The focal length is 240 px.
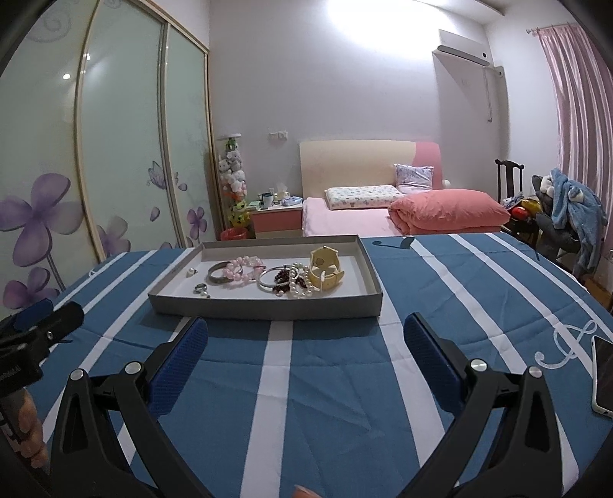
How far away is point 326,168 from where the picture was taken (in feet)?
7.112

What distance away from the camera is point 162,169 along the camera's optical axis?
1353 mm

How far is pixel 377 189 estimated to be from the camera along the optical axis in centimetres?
205.1

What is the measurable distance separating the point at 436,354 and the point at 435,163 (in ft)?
8.415

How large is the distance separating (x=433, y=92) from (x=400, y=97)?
43.5cm

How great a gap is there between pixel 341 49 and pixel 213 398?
2.707 meters

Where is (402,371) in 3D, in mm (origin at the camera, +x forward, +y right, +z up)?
(195, 94, -119)

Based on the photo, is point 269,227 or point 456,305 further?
point 269,227

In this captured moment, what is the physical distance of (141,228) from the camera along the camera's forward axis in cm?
115.2

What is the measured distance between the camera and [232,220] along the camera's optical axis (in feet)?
7.268

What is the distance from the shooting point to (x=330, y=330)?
10.36 inches

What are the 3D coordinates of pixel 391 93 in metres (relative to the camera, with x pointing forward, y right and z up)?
(1.915, 0.868, 1.576)

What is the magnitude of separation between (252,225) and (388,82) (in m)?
2.027

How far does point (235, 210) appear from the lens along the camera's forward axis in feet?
7.087

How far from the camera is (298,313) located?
27.6cm

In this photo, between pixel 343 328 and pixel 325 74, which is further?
pixel 325 74

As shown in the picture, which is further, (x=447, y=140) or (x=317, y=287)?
(x=447, y=140)
